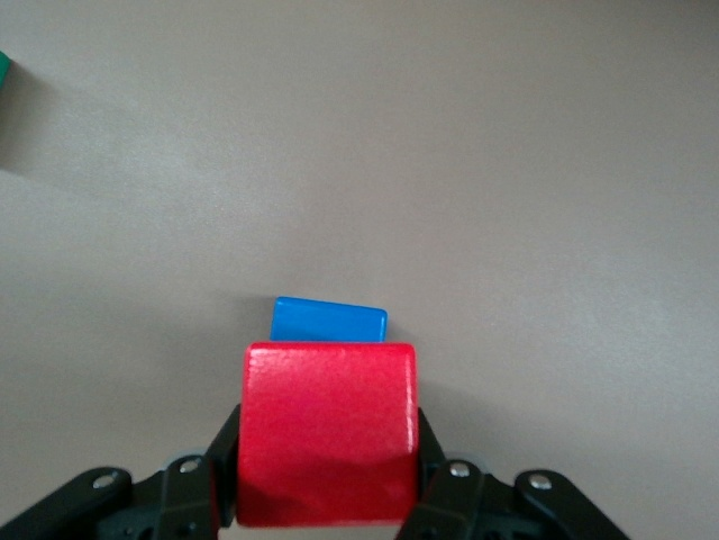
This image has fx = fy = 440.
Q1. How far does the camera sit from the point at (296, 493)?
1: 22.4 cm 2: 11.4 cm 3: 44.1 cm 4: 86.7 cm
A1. 2: 11.4 cm

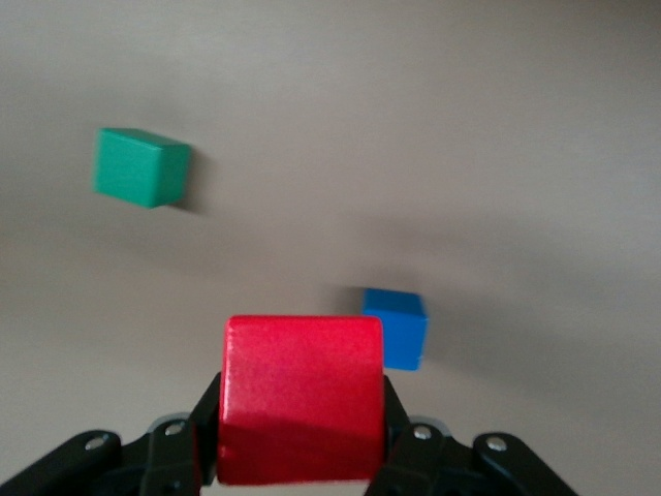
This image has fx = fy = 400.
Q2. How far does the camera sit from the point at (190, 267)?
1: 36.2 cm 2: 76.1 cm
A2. 1: 36.2 cm

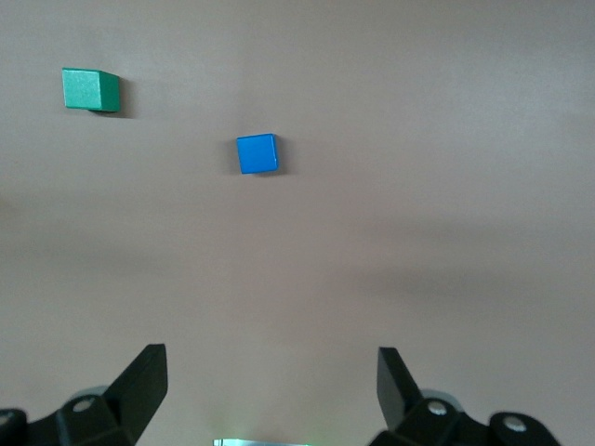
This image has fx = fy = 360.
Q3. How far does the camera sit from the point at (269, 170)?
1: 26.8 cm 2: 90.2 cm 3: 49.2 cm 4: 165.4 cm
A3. 3: 49.2 cm

